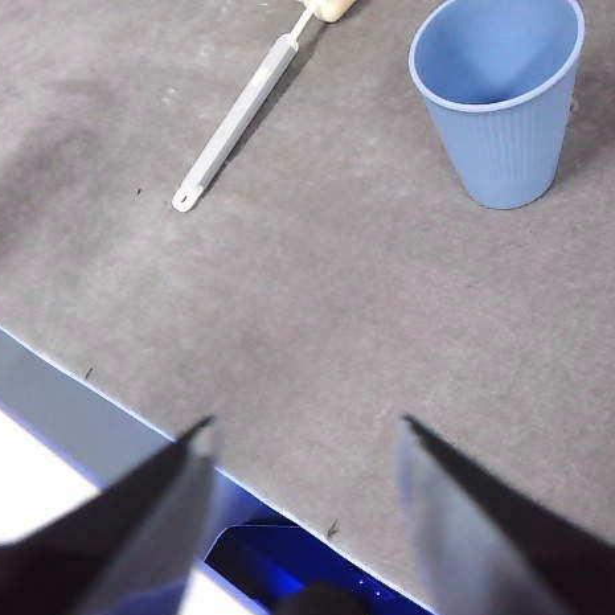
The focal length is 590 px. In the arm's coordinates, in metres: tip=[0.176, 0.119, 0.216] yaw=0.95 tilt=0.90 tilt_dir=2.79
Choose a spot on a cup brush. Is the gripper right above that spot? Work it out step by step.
Cup brush: pixel (241, 119)
Where the gripper would land: (433, 548)
Offset right in the picture ≈ -0.120 m
Offset up in the picture ≈ 0.322 m
Picture right, in the arm's axes = (cos(yaw), sin(yaw)) = (cos(0.95), sin(0.95)) = (0.582, 0.813)
Picture up, in the arm's axes = (-sin(yaw), cos(yaw)) = (-0.813, 0.582)
Move = offset right * picture right + offset up * picture up = -0.120 * (0.582, 0.813) + 0.322 * (-0.813, 0.582) = (-0.332, 0.090) m
New position = tip + move = (0.176, 0.119) + (-0.332, 0.090) = (-0.156, 0.209) m
Distance to move = sqrt((-0.332)^2 + 0.090^2) = 0.344 m
Lined up (within 0.02 m)? 0.344 >= 0.02, so no
